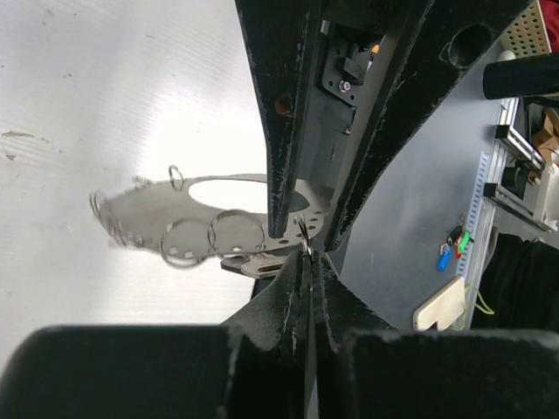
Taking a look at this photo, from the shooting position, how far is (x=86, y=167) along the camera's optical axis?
311 millimetres

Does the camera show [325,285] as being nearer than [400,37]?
No

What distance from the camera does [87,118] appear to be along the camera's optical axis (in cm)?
30.8

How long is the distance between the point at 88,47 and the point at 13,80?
0.057 metres

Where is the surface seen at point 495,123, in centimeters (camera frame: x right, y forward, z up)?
(44.5, 74.0, 17.8)

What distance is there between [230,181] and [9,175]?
17.5cm

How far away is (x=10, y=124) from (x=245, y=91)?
19.6cm

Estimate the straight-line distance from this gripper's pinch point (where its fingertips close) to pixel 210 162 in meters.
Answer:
0.246

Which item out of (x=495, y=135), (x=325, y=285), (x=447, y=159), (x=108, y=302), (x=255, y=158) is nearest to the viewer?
(x=325, y=285)

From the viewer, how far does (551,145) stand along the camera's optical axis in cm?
270.9

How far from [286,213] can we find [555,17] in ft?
2.853

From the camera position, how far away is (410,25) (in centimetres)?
7.7

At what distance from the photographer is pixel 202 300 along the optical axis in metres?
0.384

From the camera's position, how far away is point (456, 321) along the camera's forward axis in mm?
722

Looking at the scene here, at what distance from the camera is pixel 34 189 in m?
0.293

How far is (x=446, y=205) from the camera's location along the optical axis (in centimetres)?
65.5

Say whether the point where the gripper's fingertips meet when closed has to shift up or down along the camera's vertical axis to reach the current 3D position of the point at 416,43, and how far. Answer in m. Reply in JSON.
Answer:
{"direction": "up", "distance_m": 0.055}

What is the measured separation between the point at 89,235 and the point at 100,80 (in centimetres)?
12.2

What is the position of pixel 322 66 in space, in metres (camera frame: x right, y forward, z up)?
(0.051, 0.439, 0.166)

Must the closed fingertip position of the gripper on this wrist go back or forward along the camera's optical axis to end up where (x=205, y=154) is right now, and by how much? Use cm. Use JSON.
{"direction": "forward", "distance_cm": 22.0}

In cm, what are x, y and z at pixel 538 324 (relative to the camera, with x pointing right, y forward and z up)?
(61.3, 83.4, -27.3)

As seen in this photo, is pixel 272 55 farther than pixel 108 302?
No

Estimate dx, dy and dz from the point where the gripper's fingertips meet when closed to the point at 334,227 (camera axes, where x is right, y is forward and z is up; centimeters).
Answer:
(0.5, -2.7, 1.4)

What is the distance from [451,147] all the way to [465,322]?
370 millimetres

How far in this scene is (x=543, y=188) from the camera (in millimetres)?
878

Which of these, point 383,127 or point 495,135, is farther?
point 495,135

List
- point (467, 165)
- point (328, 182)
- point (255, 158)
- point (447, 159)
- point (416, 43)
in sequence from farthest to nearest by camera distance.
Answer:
1. point (467, 165)
2. point (447, 159)
3. point (328, 182)
4. point (255, 158)
5. point (416, 43)
